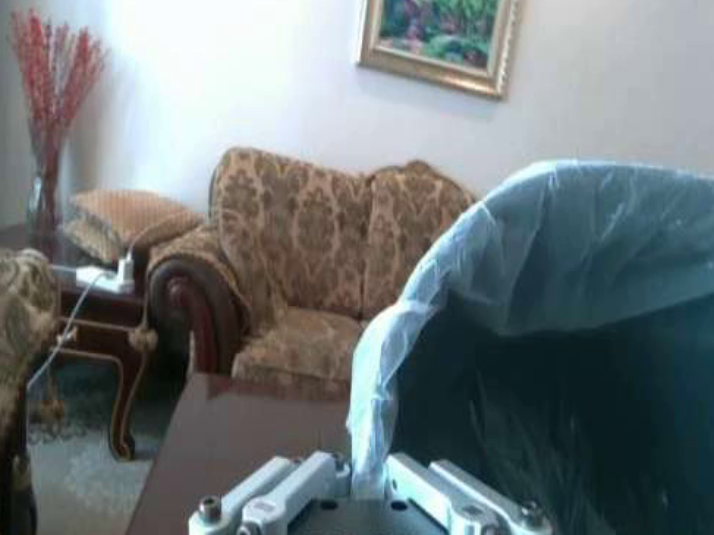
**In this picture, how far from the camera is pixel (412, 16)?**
about 2579 millimetres

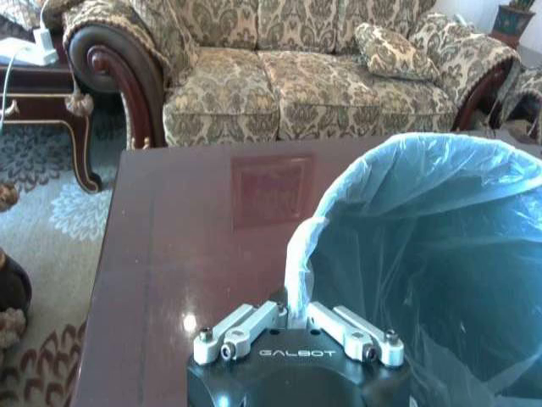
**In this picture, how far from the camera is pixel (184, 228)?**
about 684 millimetres

